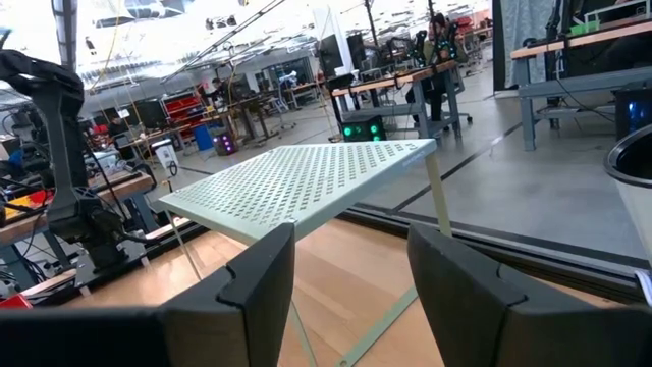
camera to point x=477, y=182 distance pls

Approximately 253.8cm.

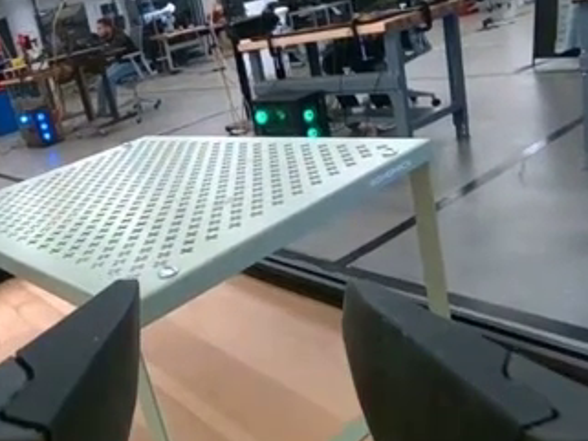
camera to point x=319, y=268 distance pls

Approximately 56.2cm.

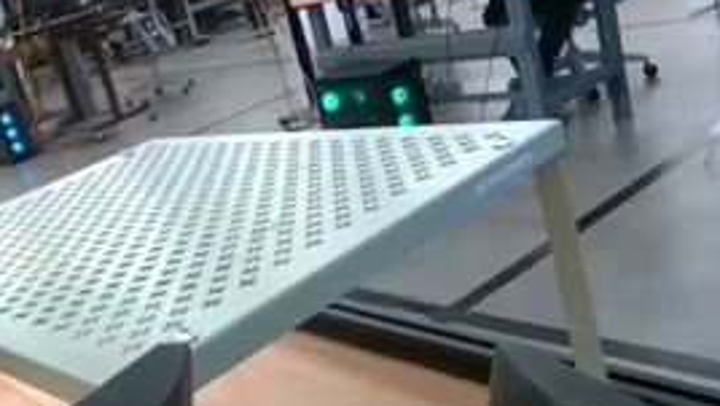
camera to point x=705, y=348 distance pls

Approximately 205.6cm.

